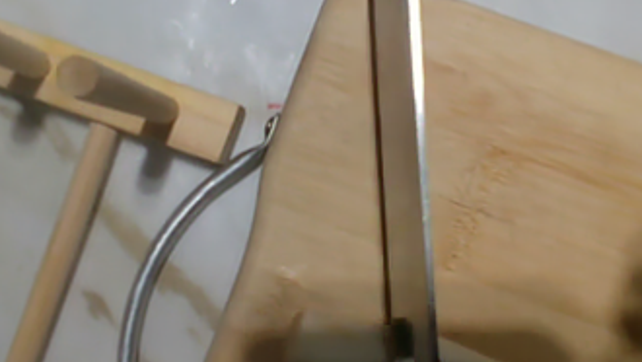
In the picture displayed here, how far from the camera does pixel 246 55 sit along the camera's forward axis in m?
0.29

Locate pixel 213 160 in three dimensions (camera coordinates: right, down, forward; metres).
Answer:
(-0.033, -0.006, 0.268)

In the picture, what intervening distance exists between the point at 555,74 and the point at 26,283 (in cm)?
18.1

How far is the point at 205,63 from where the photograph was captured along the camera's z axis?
0.29 m

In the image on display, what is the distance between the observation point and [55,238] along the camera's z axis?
0.28 m

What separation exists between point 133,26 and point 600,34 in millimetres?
151

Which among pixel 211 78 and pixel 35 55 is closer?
pixel 35 55

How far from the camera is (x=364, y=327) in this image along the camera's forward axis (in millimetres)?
269

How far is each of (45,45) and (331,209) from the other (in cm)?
10.2

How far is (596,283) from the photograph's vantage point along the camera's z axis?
0.886 ft

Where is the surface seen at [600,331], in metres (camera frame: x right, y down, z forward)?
(0.084, 0.045, 0.270)

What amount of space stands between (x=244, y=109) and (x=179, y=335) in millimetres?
77

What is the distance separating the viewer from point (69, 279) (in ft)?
0.93

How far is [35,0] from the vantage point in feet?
0.94

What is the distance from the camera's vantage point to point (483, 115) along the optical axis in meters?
0.27

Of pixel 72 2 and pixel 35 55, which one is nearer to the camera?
pixel 35 55

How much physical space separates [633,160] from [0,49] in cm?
18.4

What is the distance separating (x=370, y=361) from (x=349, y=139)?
6.8 cm

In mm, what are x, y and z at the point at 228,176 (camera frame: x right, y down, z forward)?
(-30, -2, 282)

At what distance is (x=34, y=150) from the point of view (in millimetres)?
287
